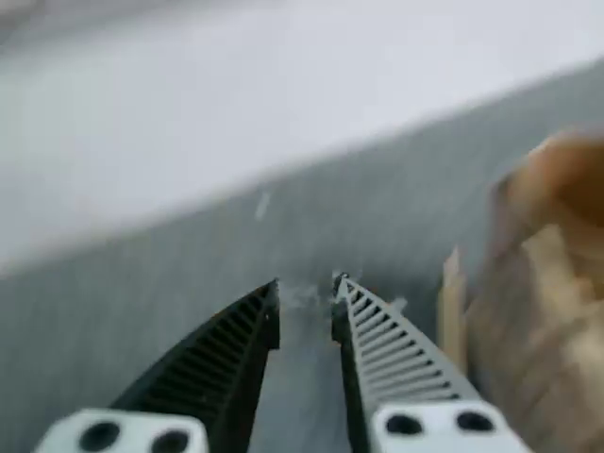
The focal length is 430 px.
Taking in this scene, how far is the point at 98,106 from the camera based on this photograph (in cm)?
38.0

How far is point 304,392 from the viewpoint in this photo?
0.319 metres

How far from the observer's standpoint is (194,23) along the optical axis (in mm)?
358

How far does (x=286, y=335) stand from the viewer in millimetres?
351

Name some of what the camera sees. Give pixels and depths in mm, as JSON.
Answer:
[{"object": "grey felt", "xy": [142, 311], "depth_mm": 391}]

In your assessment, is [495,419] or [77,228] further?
[77,228]

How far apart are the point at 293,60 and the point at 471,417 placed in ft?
1.272

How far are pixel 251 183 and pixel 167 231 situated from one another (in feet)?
0.344

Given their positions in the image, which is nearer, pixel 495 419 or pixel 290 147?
pixel 495 419

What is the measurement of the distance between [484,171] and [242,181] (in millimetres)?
258

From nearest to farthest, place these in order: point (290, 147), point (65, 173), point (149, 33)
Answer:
1. point (149, 33)
2. point (65, 173)
3. point (290, 147)

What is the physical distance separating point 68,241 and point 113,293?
0.348 ft

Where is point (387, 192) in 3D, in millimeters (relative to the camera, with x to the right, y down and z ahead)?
(88, -34, 437)

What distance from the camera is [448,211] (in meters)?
0.406

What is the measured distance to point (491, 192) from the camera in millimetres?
414

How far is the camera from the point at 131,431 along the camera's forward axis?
71 millimetres

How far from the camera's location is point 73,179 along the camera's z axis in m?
0.423

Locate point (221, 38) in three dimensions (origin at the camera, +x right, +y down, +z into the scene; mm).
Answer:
(-71, -164, 374)
